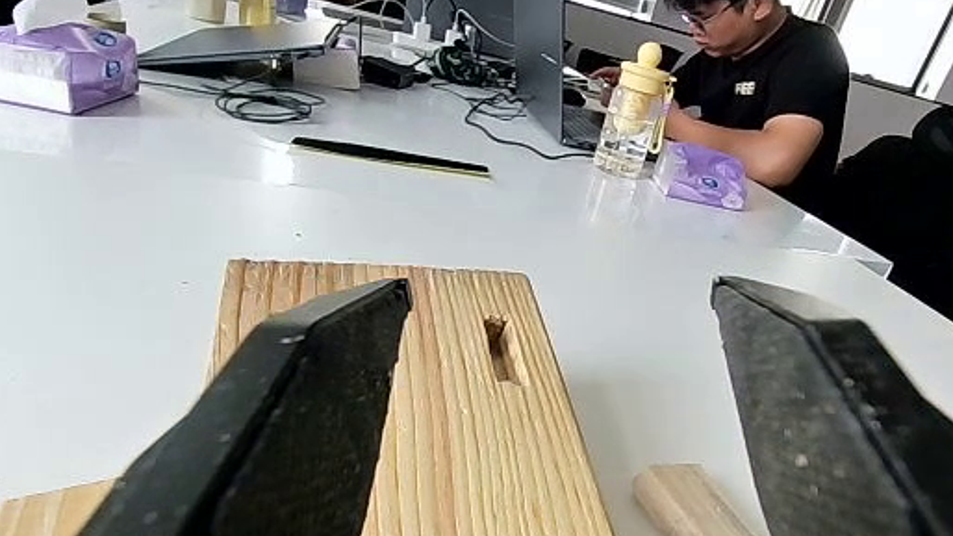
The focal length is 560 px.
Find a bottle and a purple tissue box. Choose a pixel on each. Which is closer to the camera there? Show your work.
Bottle: at (631, 132), depth ~ 79.5 cm
Purple tissue box: at (71, 67), depth ~ 51.4 cm
Depths: 51.4 < 79.5
Answer: purple tissue box
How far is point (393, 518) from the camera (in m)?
0.189
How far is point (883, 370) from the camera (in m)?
0.061
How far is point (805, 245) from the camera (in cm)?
74.8
